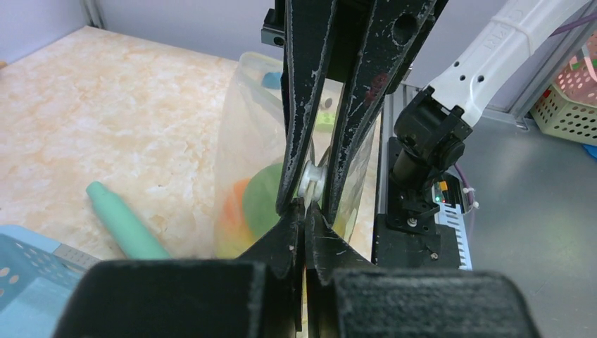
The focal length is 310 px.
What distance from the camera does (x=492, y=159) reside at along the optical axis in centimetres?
56.4

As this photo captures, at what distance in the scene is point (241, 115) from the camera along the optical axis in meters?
0.556

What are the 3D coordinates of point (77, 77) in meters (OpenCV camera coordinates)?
(-0.426, -0.172, 0.566)

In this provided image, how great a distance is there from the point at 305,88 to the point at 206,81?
56.3 cm

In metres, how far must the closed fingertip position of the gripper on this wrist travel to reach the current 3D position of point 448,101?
0.298

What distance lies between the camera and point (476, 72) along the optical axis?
350 mm

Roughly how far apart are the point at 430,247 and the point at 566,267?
199mm

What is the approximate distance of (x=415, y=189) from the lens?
1.492 ft

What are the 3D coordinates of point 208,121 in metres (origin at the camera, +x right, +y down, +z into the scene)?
(-0.166, -0.083, 0.531)

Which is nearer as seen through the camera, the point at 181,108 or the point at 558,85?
the point at 181,108

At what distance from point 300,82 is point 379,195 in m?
0.383

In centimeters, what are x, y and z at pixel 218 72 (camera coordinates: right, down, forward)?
(-18.0, -20.4, 64.4)

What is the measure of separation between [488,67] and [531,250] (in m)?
0.273

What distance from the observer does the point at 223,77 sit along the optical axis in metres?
0.635

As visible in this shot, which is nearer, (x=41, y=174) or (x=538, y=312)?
(x=538, y=312)

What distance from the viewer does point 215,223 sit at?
395 millimetres

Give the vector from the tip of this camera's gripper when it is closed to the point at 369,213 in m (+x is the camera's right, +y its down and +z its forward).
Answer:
(0.096, 0.046, 0.293)

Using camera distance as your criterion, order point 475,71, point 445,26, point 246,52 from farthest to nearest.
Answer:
point 246,52, point 445,26, point 475,71

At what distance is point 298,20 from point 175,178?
1.267 feet

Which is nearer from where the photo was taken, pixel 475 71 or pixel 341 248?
pixel 341 248

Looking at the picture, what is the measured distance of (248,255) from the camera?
82mm

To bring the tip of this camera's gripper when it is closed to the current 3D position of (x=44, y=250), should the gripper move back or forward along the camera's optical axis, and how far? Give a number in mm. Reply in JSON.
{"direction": "forward", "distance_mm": 110}

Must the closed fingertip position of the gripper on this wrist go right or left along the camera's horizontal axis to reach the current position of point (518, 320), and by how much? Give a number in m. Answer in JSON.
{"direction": "right", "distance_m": 0.021}

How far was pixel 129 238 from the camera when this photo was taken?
1.096 feet

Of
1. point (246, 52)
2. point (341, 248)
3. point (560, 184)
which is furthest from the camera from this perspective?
point (246, 52)

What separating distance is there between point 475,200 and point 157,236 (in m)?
0.471

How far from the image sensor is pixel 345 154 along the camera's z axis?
115 millimetres
